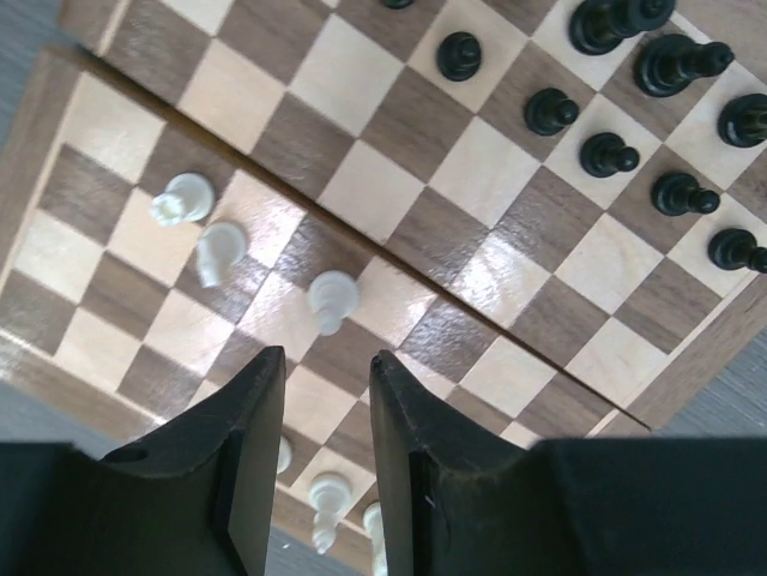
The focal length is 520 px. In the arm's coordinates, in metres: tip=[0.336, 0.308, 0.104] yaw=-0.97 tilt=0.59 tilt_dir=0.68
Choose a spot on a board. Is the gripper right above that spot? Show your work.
Board: pixel (307, 77)
Going straight down, the gripper lands at: (332, 301)
Error right in the image: about -0.009 m
Error up in the image: about 0.080 m
Image right, in the arm's axes = (cos(yaw), sin(yaw)) = (cos(-0.97), sin(-0.97)) = (0.565, -0.825)
Image up, in the arm's axes = (-sin(yaw), cos(yaw)) = (0.825, 0.565)
Move = error right * image right + error up * image up = -0.009 * (0.565, -0.825) + 0.080 * (0.825, 0.565) = (0.061, 0.053) m
New position = tip + move = (0.336, 0.308) + (0.061, 0.053) = (0.397, 0.361) m
Length of the move = sqrt(0.061^2 + 0.053^2) = 0.081 m
Lined up (within 0.02 m)? 0.081 >= 0.02, so no
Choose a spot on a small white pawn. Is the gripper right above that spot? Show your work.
Small white pawn: pixel (331, 495)
Going straight down, the gripper lands at: (332, 301)
Error right in the image: about -0.001 m
Error up in the image: about -0.095 m
Image right, in the arm's axes = (cos(yaw), sin(yaw)) = (cos(-0.97), sin(-0.97)) = (0.565, -0.825)
Image up, in the arm's axes = (-sin(yaw), cos(yaw)) = (0.825, 0.565)
Move = error right * image right + error up * image up = -0.001 * (0.565, -0.825) + (-0.095) * (0.825, 0.565) = (-0.079, -0.053) m
New position = tip + move = (0.336, 0.308) + (-0.079, -0.053) = (0.257, 0.255) m
Length of the move = sqrt((-0.079)^2 + (-0.053)^2) = 0.095 m
Lined up (within 0.02 m)? 0.095 >= 0.02, so no
